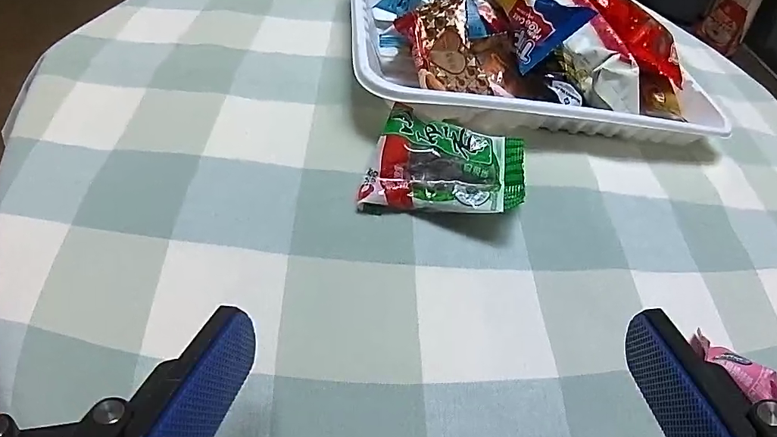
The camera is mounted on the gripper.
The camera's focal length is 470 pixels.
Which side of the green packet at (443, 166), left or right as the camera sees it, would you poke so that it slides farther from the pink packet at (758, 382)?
Right.
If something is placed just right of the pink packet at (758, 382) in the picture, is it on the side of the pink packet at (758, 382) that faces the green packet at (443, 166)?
No.
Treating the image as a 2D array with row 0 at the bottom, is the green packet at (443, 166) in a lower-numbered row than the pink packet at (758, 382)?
No.
